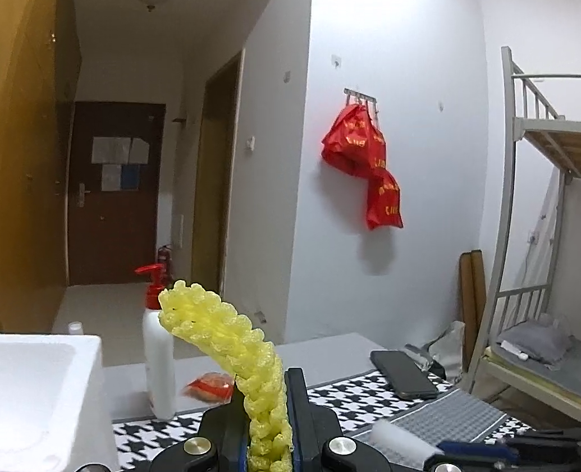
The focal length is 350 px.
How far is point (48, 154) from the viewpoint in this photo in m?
2.069

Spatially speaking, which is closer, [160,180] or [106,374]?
[106,374]

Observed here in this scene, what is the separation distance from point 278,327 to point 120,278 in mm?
2700

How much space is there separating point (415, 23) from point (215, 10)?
1549 mm

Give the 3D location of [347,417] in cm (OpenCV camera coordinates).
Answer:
(8.3, 24.8, 42.9)

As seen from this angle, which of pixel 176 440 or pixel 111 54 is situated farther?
pixel 111 54

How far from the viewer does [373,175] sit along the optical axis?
1.572 m

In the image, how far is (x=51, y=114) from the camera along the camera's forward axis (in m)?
1.958

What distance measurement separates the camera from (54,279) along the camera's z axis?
96.56 inches

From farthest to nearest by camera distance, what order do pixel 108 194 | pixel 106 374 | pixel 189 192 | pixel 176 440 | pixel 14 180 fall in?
pixel 108 194
pixel 189 192
pixel 14 180
pixel 106 374
pixel 176 440

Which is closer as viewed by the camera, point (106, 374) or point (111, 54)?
point (106, 374)

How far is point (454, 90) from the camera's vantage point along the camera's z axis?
1985 mm

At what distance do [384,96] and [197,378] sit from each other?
165.5 cm

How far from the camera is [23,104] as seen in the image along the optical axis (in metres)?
1.229

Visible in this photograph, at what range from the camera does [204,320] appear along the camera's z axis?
0.290ft

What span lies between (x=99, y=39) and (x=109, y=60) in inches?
22.17

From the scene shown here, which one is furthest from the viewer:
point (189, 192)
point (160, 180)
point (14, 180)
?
point (160, 180)

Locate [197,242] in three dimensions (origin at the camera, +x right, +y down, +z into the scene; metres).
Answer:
(-0.792, 0.048, 2.882)

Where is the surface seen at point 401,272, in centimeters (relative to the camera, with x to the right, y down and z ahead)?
(63.4, 19.4, 189.2)

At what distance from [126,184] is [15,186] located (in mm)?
2289

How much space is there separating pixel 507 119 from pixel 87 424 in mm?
1645

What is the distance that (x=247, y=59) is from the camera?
80.20 inches

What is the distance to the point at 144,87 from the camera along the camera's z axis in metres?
3.425
